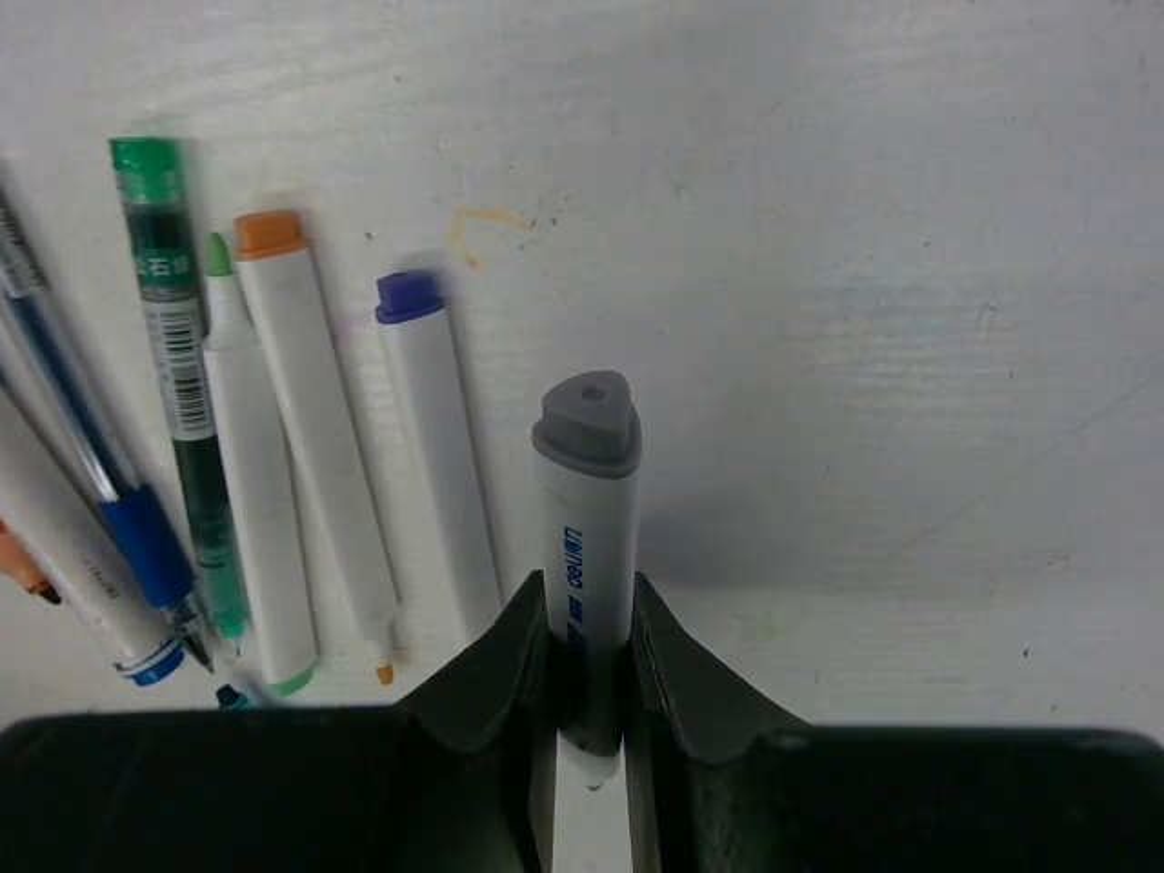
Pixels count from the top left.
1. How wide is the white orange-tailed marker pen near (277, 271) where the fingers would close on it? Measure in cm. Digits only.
1.2
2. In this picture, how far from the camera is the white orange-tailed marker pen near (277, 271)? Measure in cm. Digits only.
13.1
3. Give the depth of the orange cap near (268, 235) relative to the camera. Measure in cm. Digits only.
12.8
